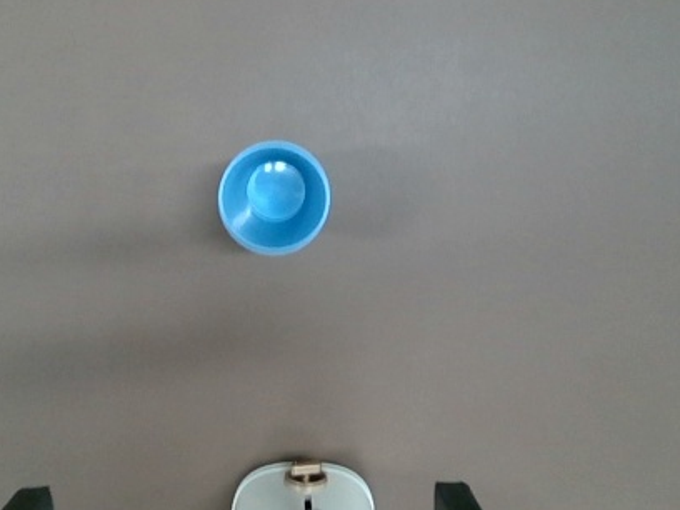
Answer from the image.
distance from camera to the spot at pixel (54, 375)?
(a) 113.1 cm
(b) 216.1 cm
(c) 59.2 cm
c
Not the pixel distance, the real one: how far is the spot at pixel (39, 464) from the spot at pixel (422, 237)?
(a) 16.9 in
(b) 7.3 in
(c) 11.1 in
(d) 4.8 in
a
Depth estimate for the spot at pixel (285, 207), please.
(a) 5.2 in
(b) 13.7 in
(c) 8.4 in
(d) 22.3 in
d
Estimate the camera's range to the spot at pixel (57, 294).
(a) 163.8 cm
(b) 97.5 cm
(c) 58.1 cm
c
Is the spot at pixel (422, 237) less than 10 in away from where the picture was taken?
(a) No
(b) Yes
a
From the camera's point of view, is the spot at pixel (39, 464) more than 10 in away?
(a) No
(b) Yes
b
